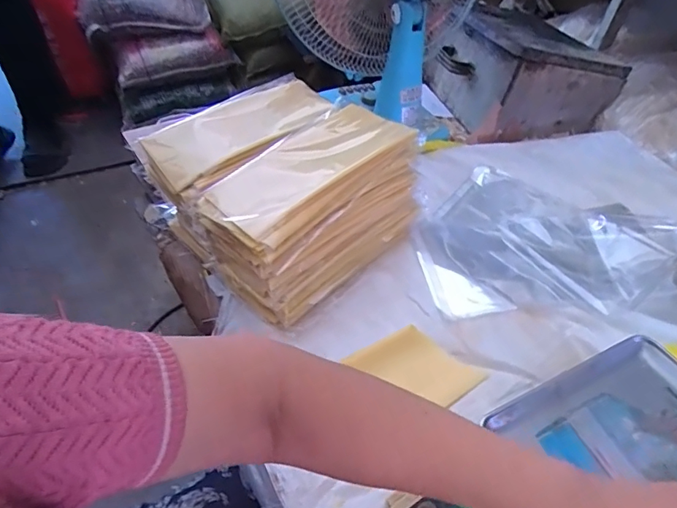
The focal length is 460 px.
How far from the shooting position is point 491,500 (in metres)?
0.279

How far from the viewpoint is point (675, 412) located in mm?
435

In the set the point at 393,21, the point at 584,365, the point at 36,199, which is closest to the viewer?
the point at 584,365

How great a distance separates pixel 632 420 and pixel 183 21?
175.9 centimetres

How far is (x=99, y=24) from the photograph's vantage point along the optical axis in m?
1.606

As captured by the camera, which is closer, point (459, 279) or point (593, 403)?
point (593, 403)

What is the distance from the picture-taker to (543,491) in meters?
0.274

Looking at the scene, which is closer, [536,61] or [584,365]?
[584,365]

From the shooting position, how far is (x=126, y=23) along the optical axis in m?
1.568

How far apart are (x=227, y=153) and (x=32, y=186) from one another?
3.765ft

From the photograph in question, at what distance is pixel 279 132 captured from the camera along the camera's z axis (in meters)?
0.654

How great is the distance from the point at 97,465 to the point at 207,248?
1.518ft

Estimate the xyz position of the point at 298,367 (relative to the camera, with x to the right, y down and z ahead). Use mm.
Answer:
(-25, 69, 280)

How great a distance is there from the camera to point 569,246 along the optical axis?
701 millimetres

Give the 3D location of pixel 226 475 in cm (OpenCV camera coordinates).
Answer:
(-13.0, 25.7, 53.1)

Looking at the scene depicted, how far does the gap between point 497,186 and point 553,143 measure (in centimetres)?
18.0

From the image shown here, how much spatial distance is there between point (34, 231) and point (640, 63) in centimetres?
163.5

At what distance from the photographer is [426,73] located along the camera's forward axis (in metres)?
1.166

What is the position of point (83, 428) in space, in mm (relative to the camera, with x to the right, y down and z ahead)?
(-110, 75, 196)

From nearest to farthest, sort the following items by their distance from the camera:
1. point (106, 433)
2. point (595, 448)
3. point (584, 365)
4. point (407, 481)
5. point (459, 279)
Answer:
point (106, 433) < point (407, 481) < point (595, 448) < point (584, 365) < point (459, 279)

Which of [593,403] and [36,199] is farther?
[36,199]

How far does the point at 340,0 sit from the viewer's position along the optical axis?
0.791 m

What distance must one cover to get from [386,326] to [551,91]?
61.4cm
